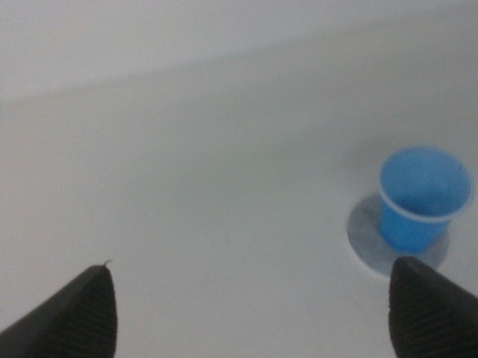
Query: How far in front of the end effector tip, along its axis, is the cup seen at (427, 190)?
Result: 251 millimeters
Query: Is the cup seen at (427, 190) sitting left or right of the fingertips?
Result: right
